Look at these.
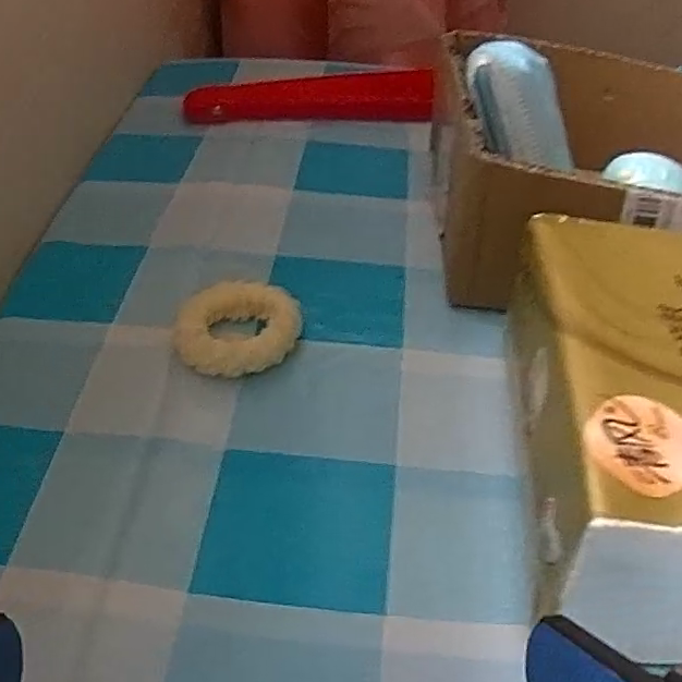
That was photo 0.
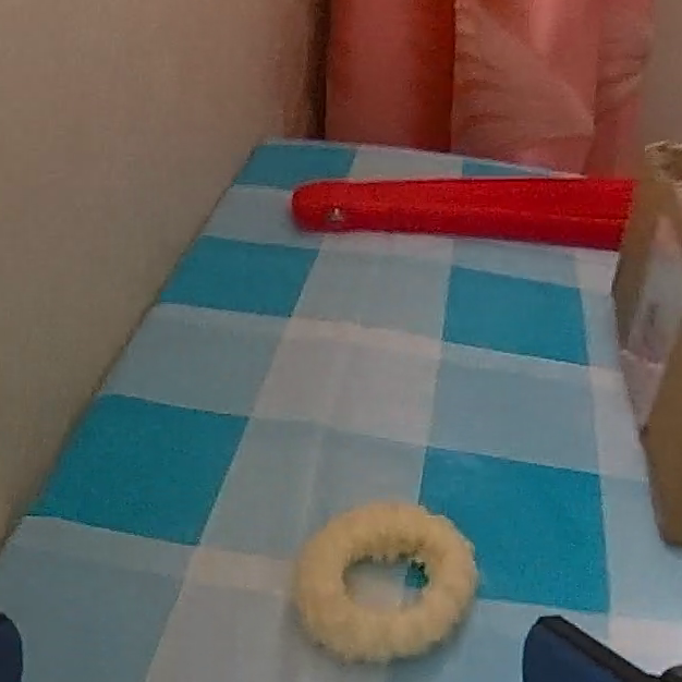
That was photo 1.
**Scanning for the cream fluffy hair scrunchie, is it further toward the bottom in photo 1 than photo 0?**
yes

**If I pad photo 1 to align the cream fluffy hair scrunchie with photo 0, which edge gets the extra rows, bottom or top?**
bottom

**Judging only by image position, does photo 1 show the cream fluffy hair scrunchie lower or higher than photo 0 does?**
lower

